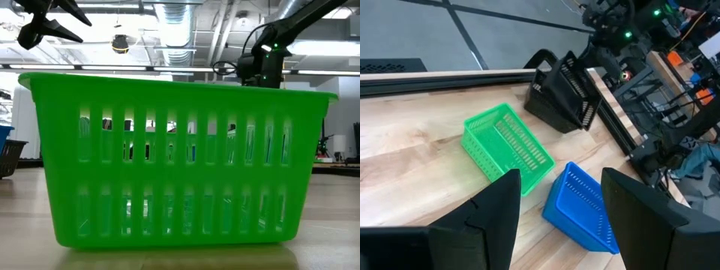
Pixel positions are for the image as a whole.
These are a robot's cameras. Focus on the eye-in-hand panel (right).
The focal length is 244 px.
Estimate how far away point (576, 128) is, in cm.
60.9
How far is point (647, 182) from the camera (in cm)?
74.4
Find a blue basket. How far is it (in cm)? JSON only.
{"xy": [585, 206], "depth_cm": 51.6}
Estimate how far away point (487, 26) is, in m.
2.19
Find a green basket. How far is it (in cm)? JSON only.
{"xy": [506, 146], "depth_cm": 48.2}
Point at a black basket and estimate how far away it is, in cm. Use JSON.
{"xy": [563, 94], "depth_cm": 61.2}
